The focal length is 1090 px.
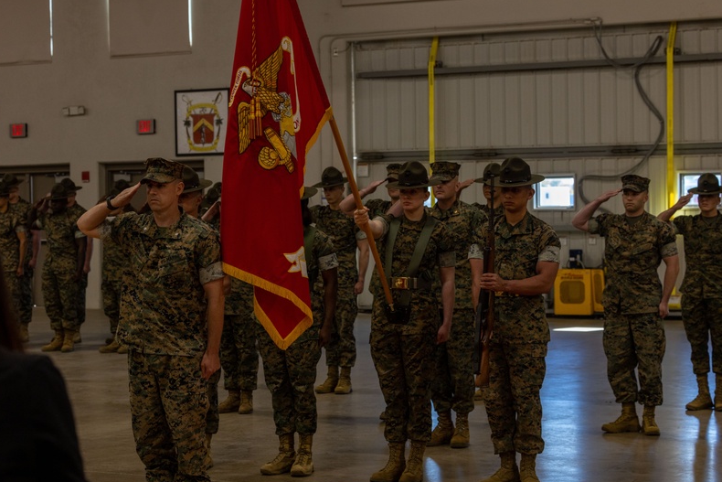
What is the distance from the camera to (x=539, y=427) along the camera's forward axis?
657cm

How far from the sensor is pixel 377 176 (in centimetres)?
1882

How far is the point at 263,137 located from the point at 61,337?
29.4ft

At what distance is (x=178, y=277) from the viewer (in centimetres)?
557

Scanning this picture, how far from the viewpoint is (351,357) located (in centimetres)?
1080

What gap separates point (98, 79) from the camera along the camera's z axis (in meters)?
20.2

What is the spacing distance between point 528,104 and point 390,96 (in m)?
2.39

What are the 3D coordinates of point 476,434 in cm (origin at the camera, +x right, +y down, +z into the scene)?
(89, 150, 846)

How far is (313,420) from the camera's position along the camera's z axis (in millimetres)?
7052

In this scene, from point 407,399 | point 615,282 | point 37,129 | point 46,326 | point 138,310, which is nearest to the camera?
point 138,310

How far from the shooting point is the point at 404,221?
22.9 feet

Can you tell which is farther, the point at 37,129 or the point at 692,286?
the point at 37,129

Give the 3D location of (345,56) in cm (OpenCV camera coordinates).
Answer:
(-26, -319, 1883)

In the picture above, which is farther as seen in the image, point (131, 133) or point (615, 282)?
point (131, 133)

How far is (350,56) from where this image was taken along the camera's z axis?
18828 millimetres

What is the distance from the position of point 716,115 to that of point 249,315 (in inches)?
413

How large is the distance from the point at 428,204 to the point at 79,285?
23.2 ft

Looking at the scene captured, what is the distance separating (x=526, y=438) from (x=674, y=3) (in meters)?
12.1

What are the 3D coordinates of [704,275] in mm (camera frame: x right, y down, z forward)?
(3006, 304, 9611)

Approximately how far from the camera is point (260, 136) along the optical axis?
6.17 meters

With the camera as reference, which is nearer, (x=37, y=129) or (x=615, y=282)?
(x=615, y=282)

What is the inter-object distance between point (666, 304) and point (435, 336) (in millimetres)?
2693

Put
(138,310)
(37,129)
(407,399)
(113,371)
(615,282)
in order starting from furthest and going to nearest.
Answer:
1. (37,129)
2. (113,371)
3. (615,282)
4. (407,399)
5. (138,310)
